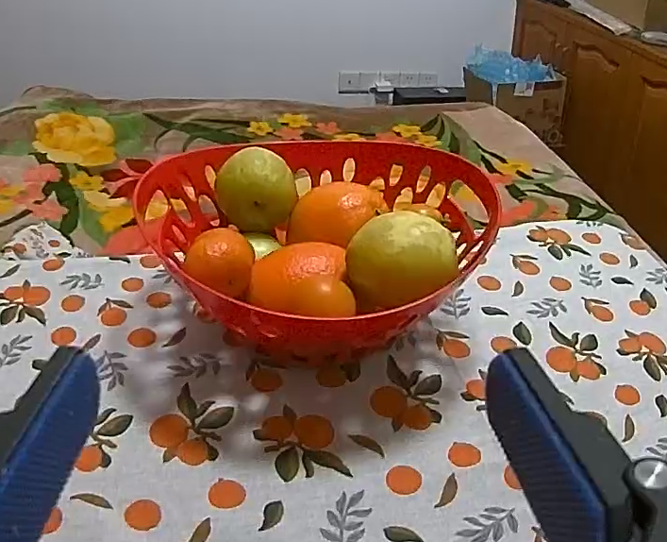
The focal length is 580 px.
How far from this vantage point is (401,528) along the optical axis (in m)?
0.30

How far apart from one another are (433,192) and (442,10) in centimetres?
202.9

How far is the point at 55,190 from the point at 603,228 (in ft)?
3.25

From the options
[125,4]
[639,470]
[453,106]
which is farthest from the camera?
[125,4]

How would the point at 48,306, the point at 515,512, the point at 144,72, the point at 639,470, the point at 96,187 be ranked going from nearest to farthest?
the point at 639,470
the point at 515,512
the point at 48,306
the point at 96,187
the point at 144,72

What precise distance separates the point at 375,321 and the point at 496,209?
4.90 inches

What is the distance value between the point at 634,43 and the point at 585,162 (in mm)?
497

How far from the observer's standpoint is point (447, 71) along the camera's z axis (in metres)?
2.37

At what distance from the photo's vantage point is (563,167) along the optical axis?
1.34m

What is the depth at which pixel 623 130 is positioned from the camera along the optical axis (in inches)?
66.57

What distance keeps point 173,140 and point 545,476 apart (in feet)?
4.38

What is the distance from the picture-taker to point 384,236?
0.33 meters

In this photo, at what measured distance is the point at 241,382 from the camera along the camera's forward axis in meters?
0.38

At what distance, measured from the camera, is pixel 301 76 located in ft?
7.45

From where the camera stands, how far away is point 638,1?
1.53 meters

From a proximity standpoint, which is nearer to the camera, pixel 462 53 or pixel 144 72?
pixel 144 72

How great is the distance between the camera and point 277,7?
207.1 cm

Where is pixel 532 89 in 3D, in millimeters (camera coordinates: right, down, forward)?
(722, -630, 1913)

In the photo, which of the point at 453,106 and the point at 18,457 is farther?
the point at 453,106

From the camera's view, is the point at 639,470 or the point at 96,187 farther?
the point at 96,187

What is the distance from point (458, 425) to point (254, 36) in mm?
2075

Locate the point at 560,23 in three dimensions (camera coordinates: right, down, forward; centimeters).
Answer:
(87.8, -90.6, 192.2)

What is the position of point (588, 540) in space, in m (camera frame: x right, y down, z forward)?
(0.038, 0.041, 0.074)
